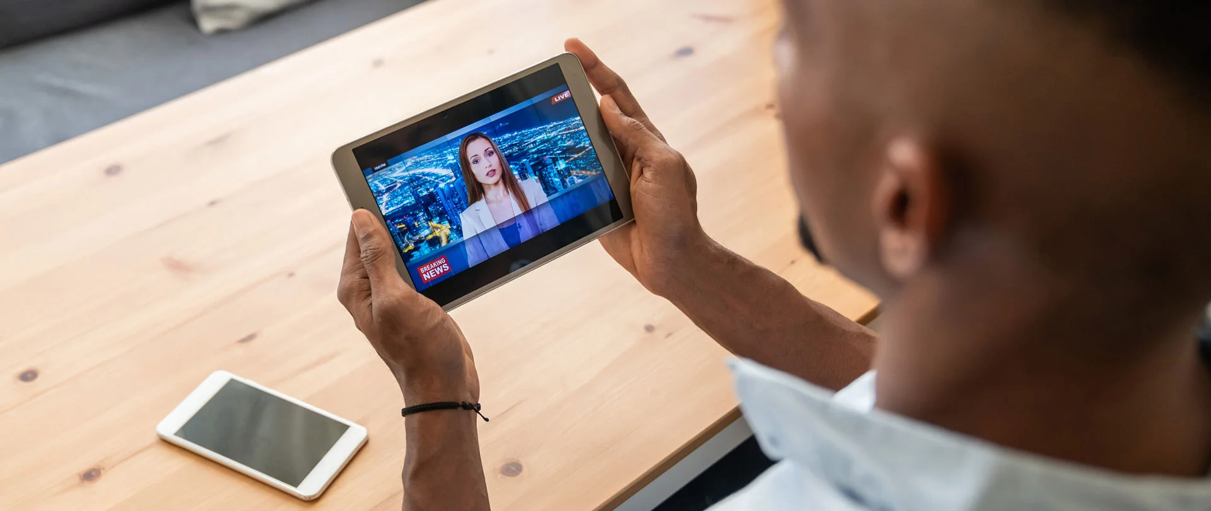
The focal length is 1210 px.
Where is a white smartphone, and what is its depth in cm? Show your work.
Position in the image: (264, 434)
Edges: (175, 409), (351, 458)
Size in pixels = √((351 - 175)² + (458 - 409)²) = 183 px
Physical size ≈ 13.0 cm
Distance = focal length · physical size / size in pixels = 1210 · 13.0 / 183 = 86.0 cm
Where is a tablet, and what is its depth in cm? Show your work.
Position in the image: (492, 182)
Edges: (356, 209), (610, 140)
Size in pixels = √((610 - 356)² + (209 - 140)²) = 263 px
Physical size ≈ 19.0 cm
Distance = focal length · physical size / size in pixels = 1210 · 19.0 / 263 = 87.4 cm
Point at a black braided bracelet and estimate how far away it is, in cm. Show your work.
Position in the image: (442, 407)
Edges: (400, 411), (479, 407)
Size in pixels = √((479 - 400)² + (411 - 407)²) = 79 px
Physical size ≈ 5.4 cm
Distance = focal length · physical size / size in pixels = 1210 · 5.4 / 79 = 82.7 cm
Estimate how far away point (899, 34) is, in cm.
53.0
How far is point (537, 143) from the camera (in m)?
0.884
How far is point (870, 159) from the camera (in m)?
0.557
